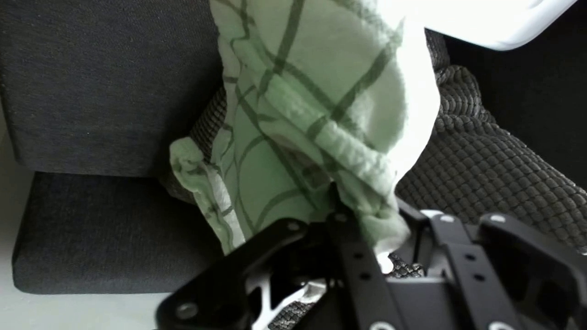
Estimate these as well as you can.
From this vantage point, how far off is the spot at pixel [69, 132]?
50.7 cm, roughly.

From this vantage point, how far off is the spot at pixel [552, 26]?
43.7 cm, roughly.

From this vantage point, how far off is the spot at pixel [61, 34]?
40.8 cm, roughly.

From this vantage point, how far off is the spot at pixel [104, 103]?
49.0 cm, roughly.

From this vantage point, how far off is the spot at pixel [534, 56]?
45.2 cm, roughly.

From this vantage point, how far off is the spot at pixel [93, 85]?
46.5 cm, roughly.

